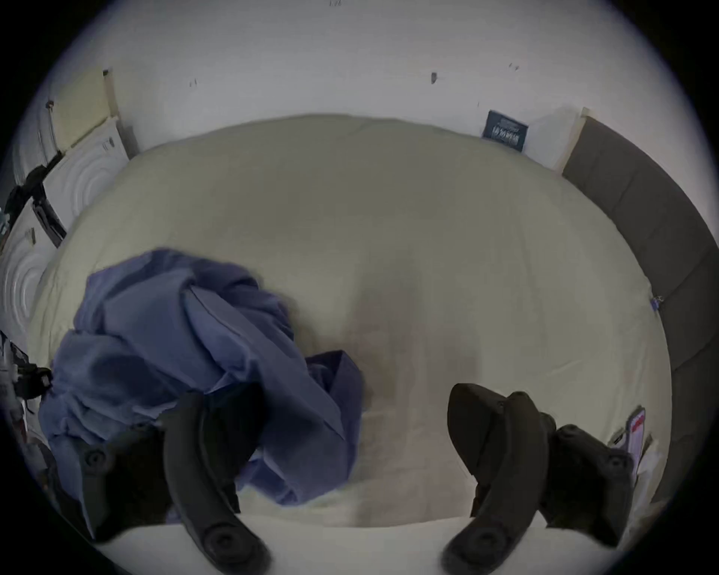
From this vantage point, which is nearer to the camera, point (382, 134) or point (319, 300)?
point (319, 300)

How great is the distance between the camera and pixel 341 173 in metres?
0.254

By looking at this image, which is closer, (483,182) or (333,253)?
(333,253)

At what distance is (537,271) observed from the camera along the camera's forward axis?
190mm

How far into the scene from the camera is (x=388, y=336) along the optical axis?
145mm

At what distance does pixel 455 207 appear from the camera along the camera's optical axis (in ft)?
0.765

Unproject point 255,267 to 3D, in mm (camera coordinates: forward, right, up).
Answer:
(171, -91, 18)

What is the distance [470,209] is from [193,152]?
23.44 inches

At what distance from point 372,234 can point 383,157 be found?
0.602 ft

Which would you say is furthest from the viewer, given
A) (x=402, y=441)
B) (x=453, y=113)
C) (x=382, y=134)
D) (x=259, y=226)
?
(x=453, y=113)

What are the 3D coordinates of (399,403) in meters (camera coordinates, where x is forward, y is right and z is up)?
(0.123, 0.026, -0.075)

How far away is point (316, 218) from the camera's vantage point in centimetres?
20.3

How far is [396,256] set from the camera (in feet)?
0.602

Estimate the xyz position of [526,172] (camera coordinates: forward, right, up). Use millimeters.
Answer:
(370, 417, 290)

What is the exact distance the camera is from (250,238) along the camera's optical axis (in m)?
0.188

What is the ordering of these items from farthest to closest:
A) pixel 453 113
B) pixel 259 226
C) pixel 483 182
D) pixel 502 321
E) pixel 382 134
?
pixel 453 113 > pixel 382 134 > pixel 483 182 > pixel 259 226 > pixel 502 321

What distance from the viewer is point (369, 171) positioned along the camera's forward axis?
26.3 cm

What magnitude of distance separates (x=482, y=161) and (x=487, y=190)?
146 mm

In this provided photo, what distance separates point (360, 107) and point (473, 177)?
541 mm

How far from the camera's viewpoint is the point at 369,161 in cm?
28.1

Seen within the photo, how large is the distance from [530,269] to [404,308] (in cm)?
16.7

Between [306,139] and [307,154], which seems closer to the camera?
[307,154]

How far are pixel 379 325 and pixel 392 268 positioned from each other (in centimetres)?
5.2
